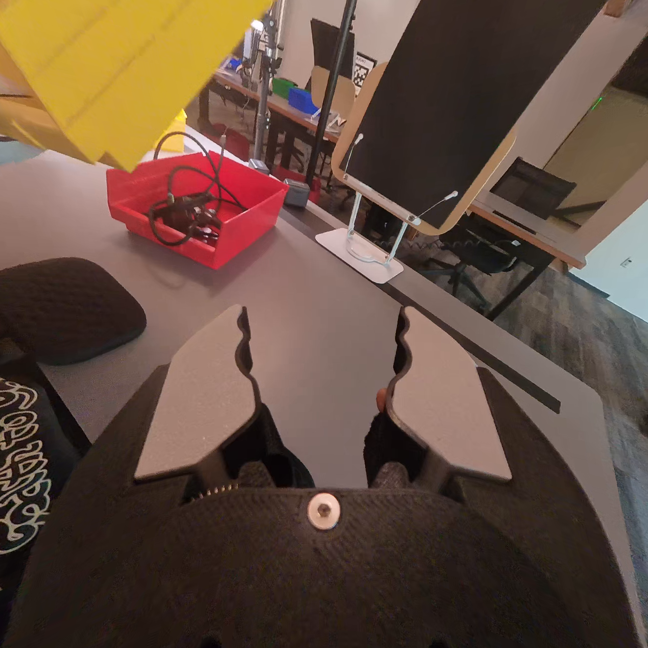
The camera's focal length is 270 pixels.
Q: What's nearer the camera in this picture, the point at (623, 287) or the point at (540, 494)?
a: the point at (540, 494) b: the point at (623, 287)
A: a
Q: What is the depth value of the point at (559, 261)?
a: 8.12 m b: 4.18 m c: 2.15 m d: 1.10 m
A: b
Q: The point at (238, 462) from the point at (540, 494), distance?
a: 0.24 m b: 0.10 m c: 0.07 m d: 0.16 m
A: c
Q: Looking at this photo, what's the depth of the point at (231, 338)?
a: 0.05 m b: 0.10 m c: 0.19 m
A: b
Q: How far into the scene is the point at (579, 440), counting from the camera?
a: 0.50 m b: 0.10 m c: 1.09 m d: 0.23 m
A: a
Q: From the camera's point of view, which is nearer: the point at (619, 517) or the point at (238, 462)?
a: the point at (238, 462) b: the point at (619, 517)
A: a
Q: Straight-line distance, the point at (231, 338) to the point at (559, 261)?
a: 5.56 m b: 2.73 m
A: a
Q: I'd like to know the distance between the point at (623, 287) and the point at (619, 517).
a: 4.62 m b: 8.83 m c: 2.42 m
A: a
